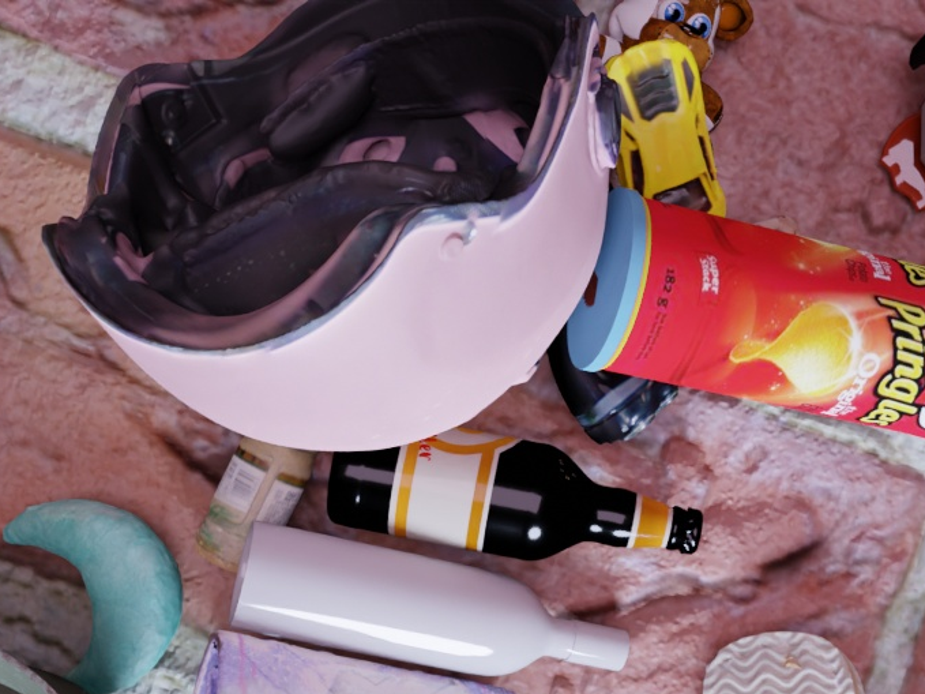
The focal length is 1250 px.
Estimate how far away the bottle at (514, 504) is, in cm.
61.9
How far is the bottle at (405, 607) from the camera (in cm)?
61.4
